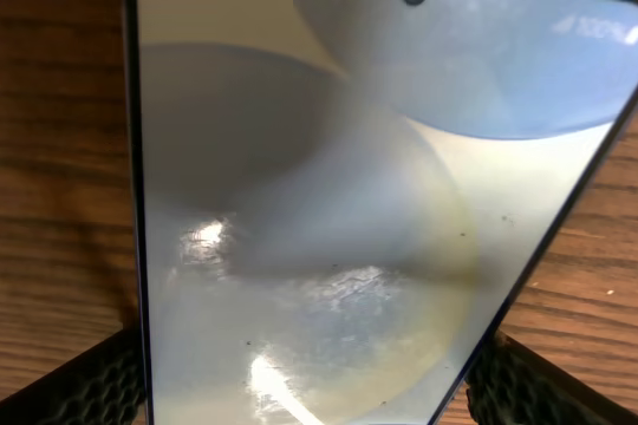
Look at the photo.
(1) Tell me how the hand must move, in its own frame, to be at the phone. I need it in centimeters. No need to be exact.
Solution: Right 1 centimetre, up 6 centimetres and back 1 centimetre.
